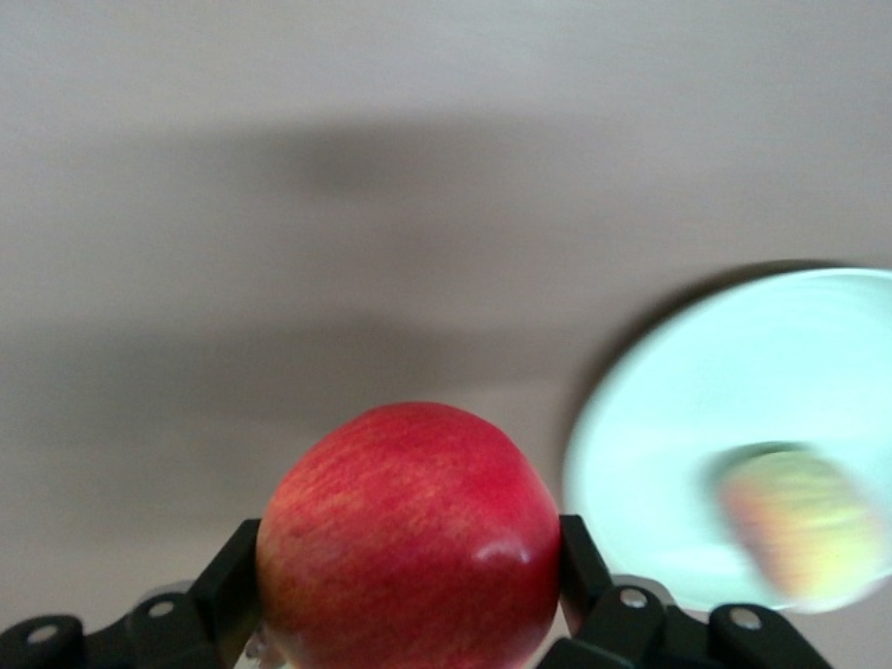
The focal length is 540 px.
[request] is the peach thinner than 4 centimeters across
[reply] no
[request] What depth does the camera see the red-orange fruit at (cm)?
[reply] 11.9 centimeters
[request] Give the depth of the pale green plate relative to the camera. (Unit: cm)
[reply] 30.1 centimeters
